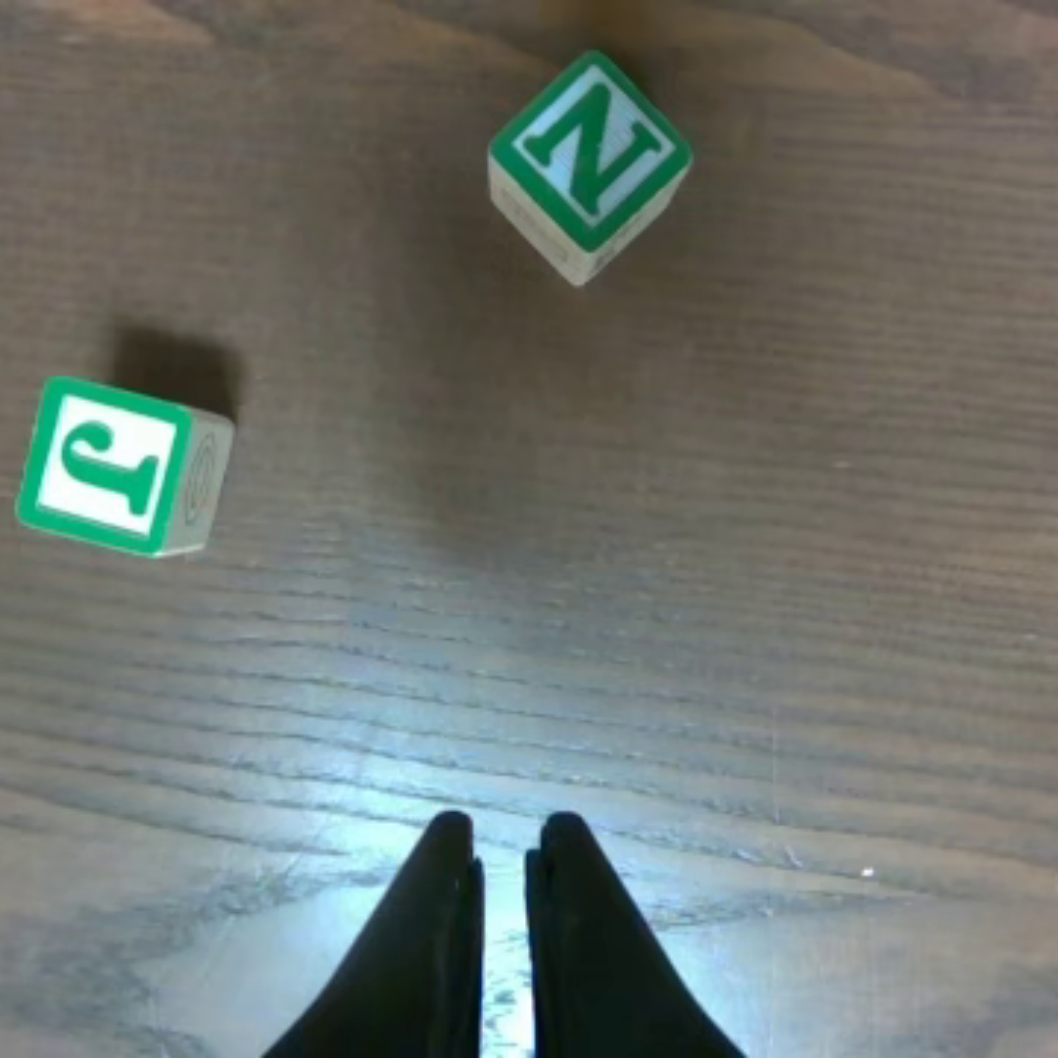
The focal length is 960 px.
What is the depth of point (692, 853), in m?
0.218
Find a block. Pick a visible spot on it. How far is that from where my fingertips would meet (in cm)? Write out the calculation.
Where the fingertips would meet: at (489, 867), depth ≈ 9.5 cm
Block: at (592, 160), depth ≈ 18.2 cm
Ahead = object depth - fingertip depth = 18.2 - 9.5 = 8.7 cm
Right of the fingertips ≈ 1.9 cm
Down from the fingertips ≈ -10.4 cm
Total distance = sqrt(ahead^2 + right^2 + down^2) = sqrt(8.7^2 + 1.9^2 + (-10.4)^2) = 13.7 cm
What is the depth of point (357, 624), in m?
0.217
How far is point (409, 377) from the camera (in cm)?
21.4
